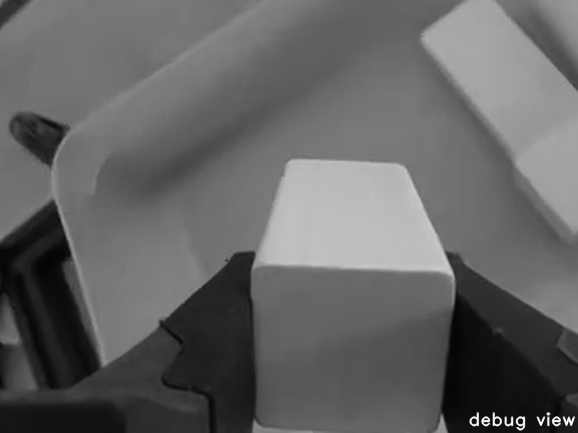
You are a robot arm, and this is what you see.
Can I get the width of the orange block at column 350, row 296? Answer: 0.031 m.
